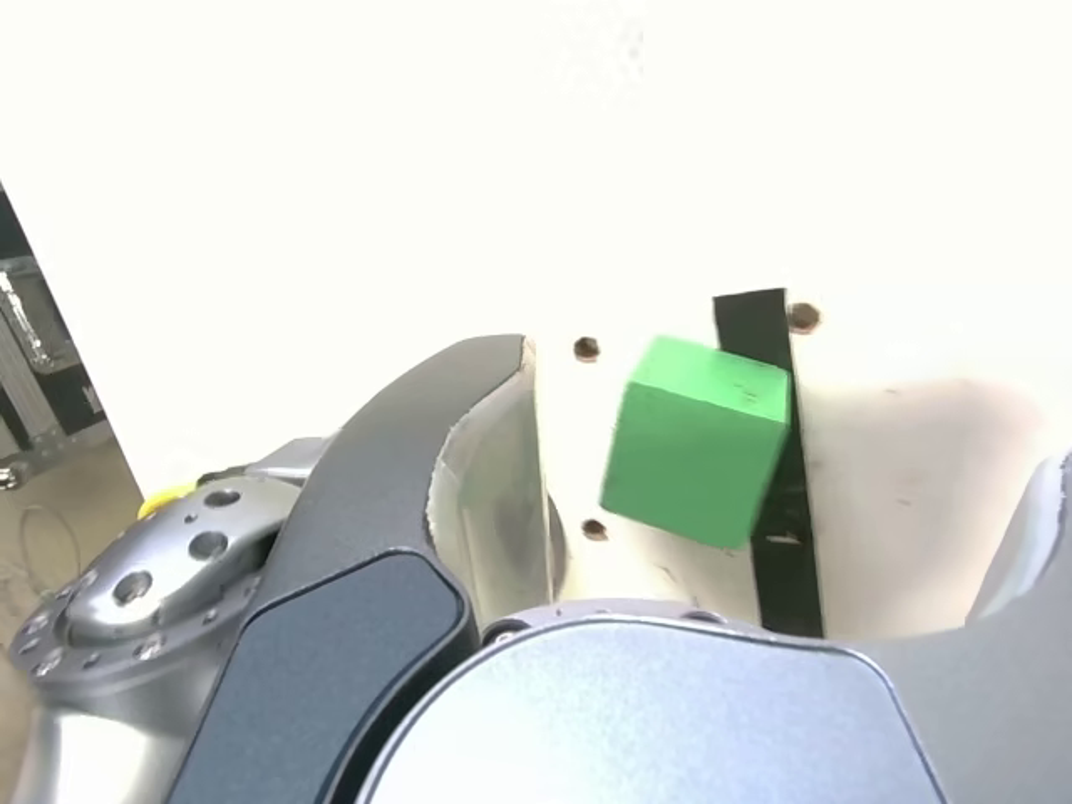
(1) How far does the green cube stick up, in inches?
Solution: 1.6
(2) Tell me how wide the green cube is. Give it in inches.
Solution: 1.6
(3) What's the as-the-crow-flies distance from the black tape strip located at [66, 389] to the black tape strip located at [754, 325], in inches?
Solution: 40.5
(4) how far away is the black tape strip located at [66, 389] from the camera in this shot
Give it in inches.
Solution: 36.2
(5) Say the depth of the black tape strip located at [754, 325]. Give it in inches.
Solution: 7.4
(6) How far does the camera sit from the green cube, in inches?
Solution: 6.4
